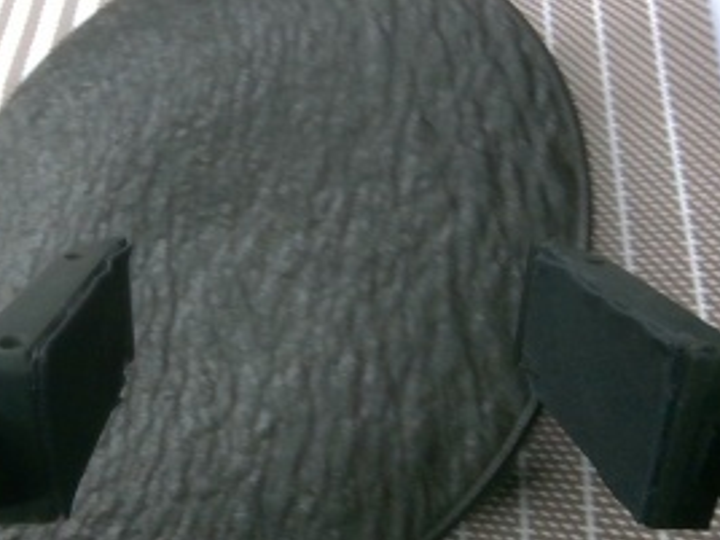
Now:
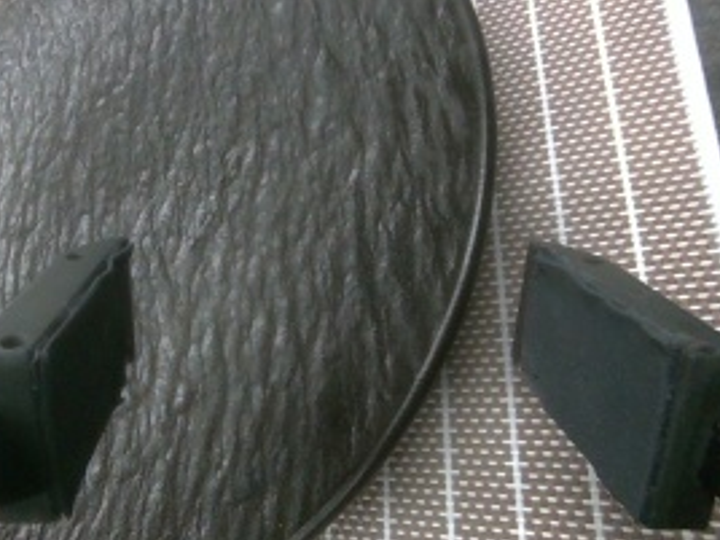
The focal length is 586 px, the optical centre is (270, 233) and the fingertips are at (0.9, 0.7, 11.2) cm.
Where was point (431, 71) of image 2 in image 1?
[528, 148]
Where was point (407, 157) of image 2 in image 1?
[502, 223]
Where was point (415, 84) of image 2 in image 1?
[511, 158]
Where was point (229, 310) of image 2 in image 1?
[315, 344]
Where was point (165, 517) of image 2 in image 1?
[253, 536]
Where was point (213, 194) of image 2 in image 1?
[299, 234]
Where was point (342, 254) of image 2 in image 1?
[434, 304]
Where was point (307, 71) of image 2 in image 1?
[400, 130]
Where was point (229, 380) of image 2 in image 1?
[317, 410]
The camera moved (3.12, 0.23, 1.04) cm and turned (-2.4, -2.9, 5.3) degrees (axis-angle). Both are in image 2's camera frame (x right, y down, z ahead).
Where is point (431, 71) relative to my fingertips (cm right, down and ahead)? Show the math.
Same point in image 1: (528, 148)
Lens distortion: small
With the camera's turn undone = (528, 148) rotated by (2.4, 2.9, -5.3) degrees = (556, 95)
Parallax in x = 556 - 431 = 125 px
Pixels from centre = 556 - 270 = 286 px
Depth = (focal length * move right - pixels from centre * move ahead) / parallax = (586 * 3.12 - 286 * 1.04) / 125 = (1828.32 - 297.44) / 125 = 1530.88 / 125 = 12.2 cm
Right of the camera = (x - centre x) * depth / focal length = (431 - 270) * 12.2 / 586 = 3.4 cm
Down from the camera = (y - centre y) * depth / focal length = (71 - 233) * 12.2 / 586 = -3.4 cm
Offset = (right, down, depth) - fingertips = (3.4, -3.4, 12.2) - (0.9, 0.7, 11.2) = (2.5, -4.1, 1.0) cm
Between the fingers? no
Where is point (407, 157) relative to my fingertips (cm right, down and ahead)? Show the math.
Same point in image 1: (502, 223)
Lens distortion: small
With the camera's turn undone = (502, 223) rotated by (2.4, 2.9, -5.3) degrees = (534, 175)
Parallax in x = 534 - 407 = 127 px
Pixels from centre = 534 - 270 = 264 px
Depth = (focal length * move right - pixels from centre * move ahead) / parallax = (586 * 3.12 - 264 * 1.04) / 127 = (1828.32 - 274.56) / 127 = 1553.76 / 127 = 12.2 cm
Right of the camera = (x - centre x) * depth / focal length = (407 - 270) * 12.2 / 586 = 2.9 cm
Down from the camera = (y - centre y) * depth / focal length = (157 - 233) * 12.2 / 586 = -1.6 cm
Offset = (right, down, depth) - fingertips = (2.9, -1.6, 12.2) - (0.9, 0.7, 11.2) = (2.0, -2.3, 1.0) cm
Between the fingers? no
